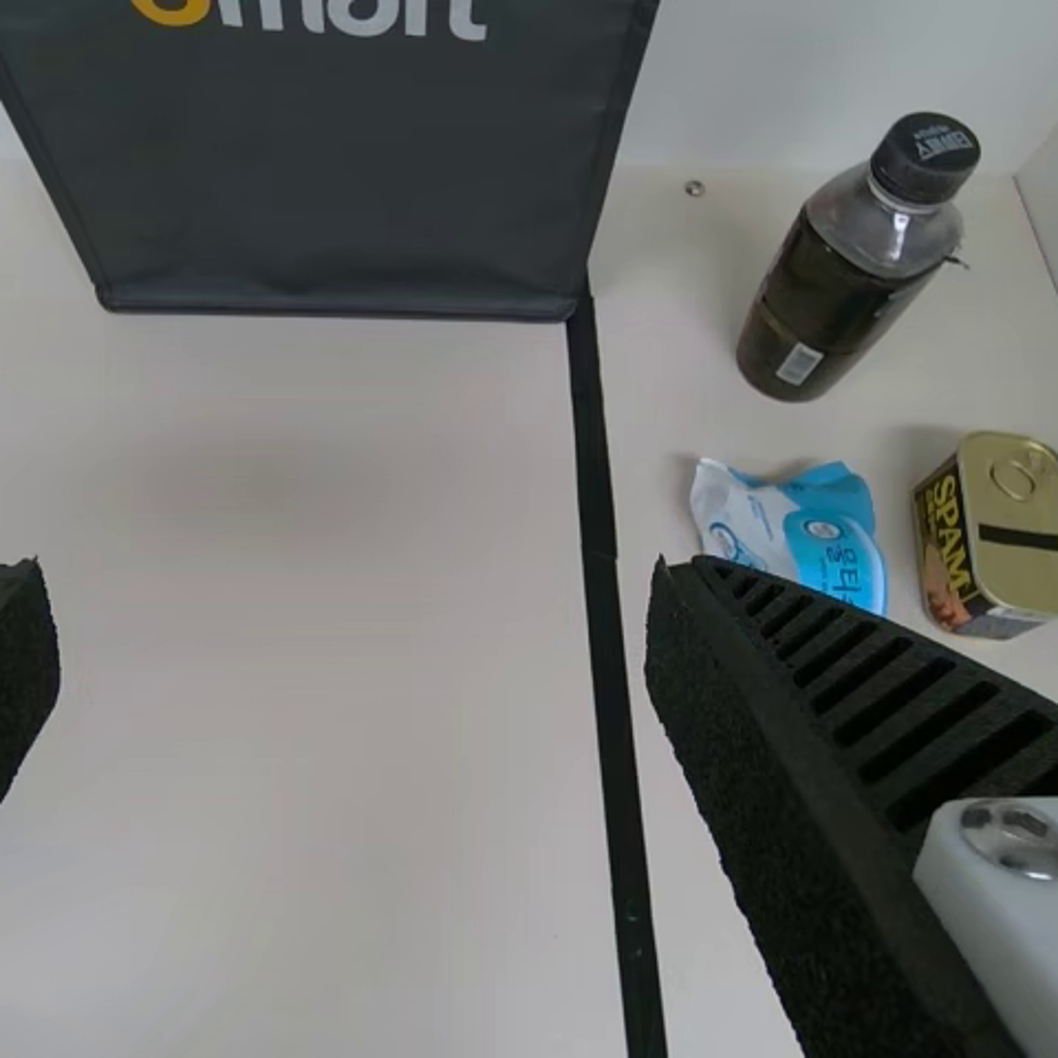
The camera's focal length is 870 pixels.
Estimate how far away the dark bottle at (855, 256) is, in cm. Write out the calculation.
Real size ≈ 16.7 cm
Opposite edges: (741, 372), (976, 136)
Size in the image = √((976 - 741)² + (372 - 136)²) = 333 px
Distance from the camera = focal length × real size / size in the image = 870 × 16.7 / 333 = 43.6 cm
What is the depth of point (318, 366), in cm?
51.9
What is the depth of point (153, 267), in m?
0.507
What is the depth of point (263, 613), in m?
0.454
